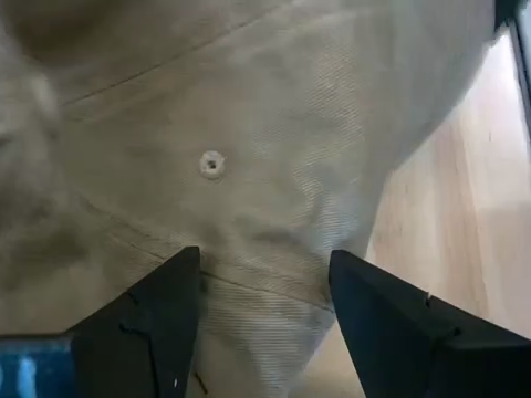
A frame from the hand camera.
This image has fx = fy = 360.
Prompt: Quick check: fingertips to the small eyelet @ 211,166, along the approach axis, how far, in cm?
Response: About 2.3cm

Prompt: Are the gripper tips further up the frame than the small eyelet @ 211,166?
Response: No

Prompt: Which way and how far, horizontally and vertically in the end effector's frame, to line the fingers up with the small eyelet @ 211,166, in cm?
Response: 1.9cm left; 2.5cm up

